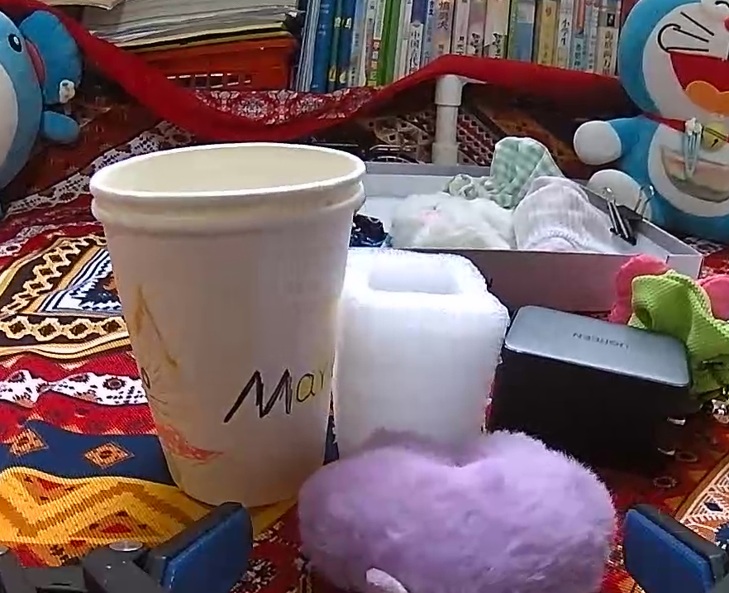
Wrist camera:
<question>Say whether point [319, 398] is located less than 0.3 meters from the camera that shot this.</question>
<answer>Yes.</answer>
<question>Estimate how far from the lens point [78, 105] is.</question>
<answer>About 0.520 meters.</answer>
<question>Range to point [720, 522]?</question>
<answer>About 0.166 meters.</answer>
<question>Please compare point [626, 64] and point [118, 351] and say which is nearer to the camera.</question>
<answer>Point [118, 351].</answer>
